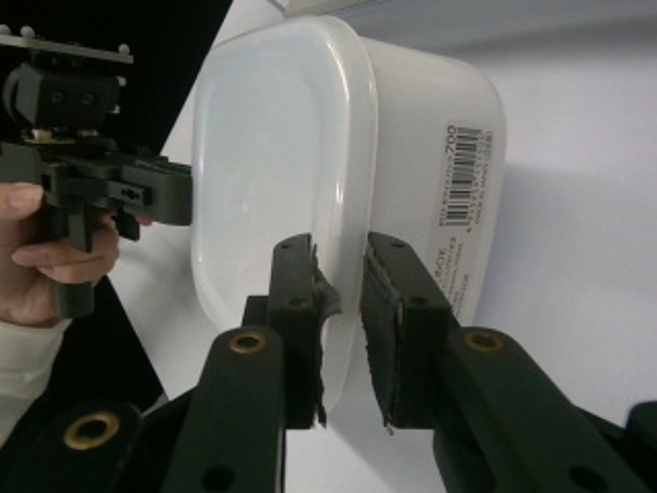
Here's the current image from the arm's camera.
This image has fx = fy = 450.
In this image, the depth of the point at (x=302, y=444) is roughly 20.3 centimetres.
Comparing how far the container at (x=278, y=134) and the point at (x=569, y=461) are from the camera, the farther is the container at (x=278, y=134).
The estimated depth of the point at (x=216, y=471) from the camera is 4.7 centimetres.
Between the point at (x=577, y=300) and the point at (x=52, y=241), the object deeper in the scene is the point at (x=52, y=241).
